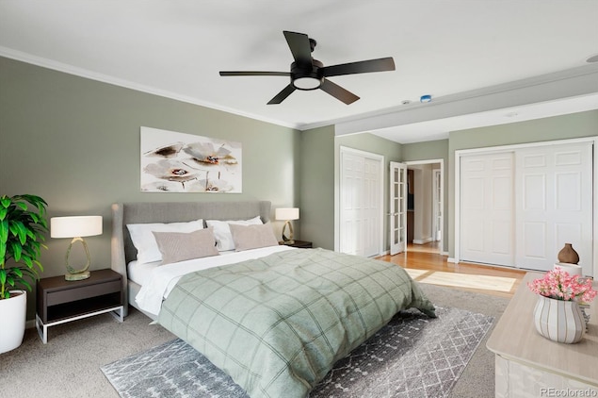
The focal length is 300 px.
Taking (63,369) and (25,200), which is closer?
(63,369)

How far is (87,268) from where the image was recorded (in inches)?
116

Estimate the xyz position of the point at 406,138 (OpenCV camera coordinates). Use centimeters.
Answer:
(230, -130, 647)

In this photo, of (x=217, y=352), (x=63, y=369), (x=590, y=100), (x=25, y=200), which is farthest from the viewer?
(x=590, y=100)

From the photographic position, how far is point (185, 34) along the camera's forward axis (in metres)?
2.46

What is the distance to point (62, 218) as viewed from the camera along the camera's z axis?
2.70 meters

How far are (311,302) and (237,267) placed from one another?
0.96 metres

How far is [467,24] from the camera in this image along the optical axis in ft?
7.59

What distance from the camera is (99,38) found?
252 centimetres

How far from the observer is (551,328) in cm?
155

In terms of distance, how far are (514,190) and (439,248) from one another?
252 centimetres

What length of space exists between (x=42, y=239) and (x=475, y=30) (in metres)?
4.13

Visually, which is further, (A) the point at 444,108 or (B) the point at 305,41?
(A) the point at 444,108

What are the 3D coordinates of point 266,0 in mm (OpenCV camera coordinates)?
(-223, -1344, 2047)

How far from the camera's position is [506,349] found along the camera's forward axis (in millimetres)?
1485

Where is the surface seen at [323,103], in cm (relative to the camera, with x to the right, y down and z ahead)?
(34, -132, 416)

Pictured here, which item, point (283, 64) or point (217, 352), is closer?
point (217, 352)

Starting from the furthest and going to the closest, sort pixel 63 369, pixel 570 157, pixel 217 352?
1. pixel 570 157
2. pixel 63 369
3. pixel 217 352

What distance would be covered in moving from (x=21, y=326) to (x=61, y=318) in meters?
0.26

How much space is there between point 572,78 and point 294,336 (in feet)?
12.4

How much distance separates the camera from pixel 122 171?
346 cm

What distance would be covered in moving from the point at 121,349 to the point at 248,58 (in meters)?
2.78

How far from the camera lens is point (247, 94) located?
12.6 feet
